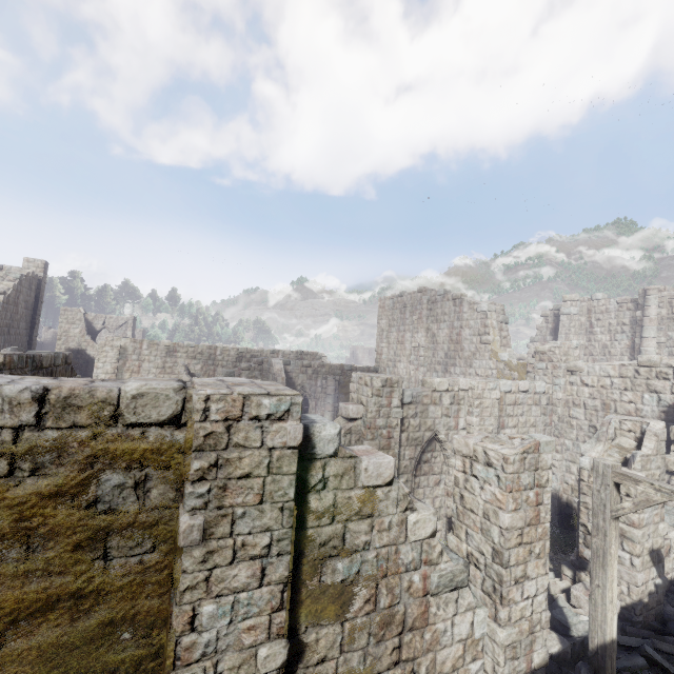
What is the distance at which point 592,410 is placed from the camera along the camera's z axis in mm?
14109

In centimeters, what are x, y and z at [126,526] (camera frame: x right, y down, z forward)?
(-233, 209, 373)

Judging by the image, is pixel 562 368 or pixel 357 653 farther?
pixel 562 368

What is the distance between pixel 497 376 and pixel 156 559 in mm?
18049

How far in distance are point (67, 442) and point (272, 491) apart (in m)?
2.26

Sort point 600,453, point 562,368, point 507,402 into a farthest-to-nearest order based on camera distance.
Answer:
point 562,368 > point 507,402 > point 600,453

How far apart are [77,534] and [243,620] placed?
212cm

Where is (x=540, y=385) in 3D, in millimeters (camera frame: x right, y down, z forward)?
(8943, 2149, 14789)

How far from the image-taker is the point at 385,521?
208 inches

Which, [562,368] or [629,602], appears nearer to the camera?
[629,602]

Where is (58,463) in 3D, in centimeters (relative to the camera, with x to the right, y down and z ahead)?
(-292, 133, 353)

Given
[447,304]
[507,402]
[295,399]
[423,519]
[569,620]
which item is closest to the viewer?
[295,399]

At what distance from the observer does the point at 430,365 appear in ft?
76.2

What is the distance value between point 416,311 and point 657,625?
18677 mm

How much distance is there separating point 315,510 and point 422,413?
7973 millimetres

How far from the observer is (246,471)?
4.03m

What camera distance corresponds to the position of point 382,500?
5.27 m

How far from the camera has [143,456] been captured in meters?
3.82

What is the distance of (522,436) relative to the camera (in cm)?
705

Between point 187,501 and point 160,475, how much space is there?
47cm

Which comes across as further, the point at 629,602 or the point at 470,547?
the point at 629,602

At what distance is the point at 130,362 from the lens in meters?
23.5

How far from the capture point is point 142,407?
3834 millimetres
